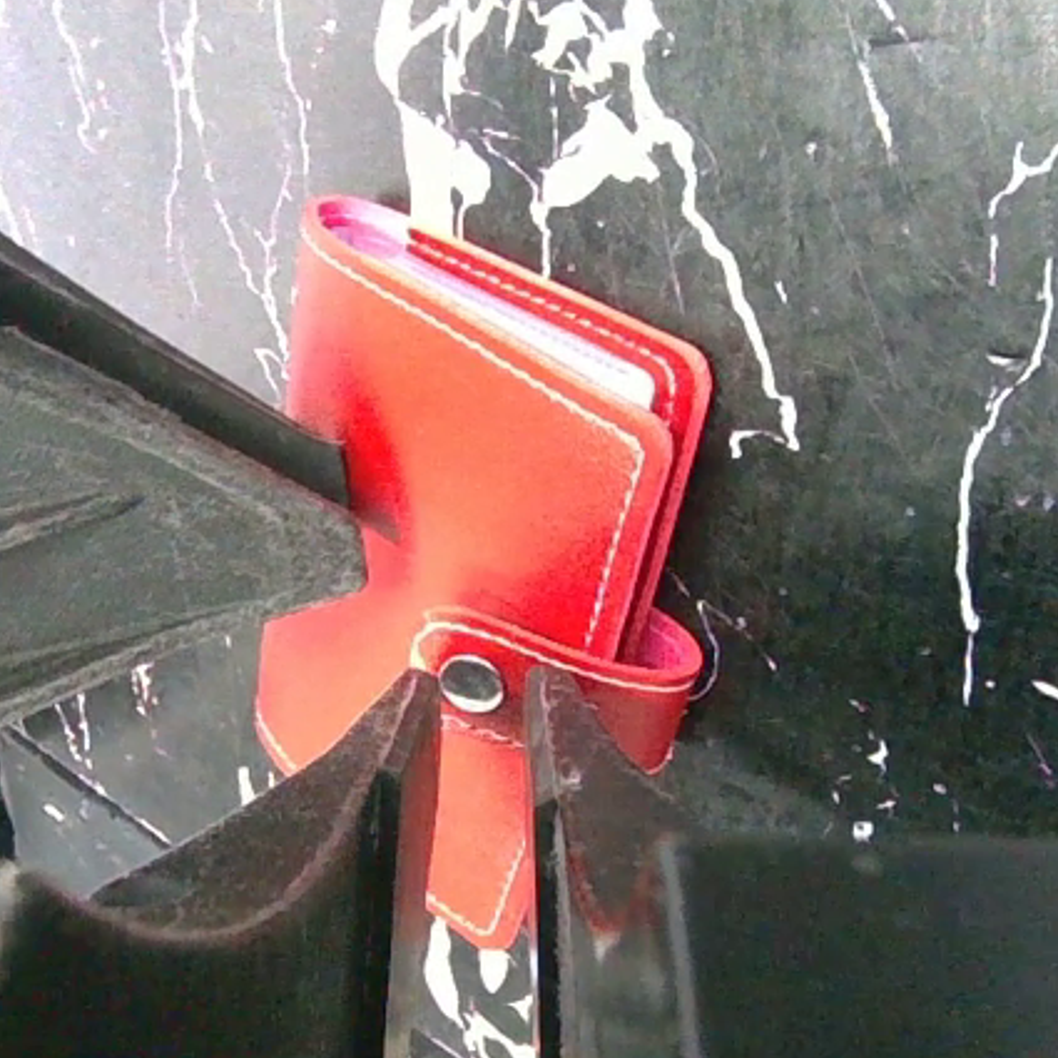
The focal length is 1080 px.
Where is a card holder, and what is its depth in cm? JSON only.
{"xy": [504, 402], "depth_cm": 14.9}
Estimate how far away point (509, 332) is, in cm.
15.0
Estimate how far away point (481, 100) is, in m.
0.15
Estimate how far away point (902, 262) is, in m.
0.12
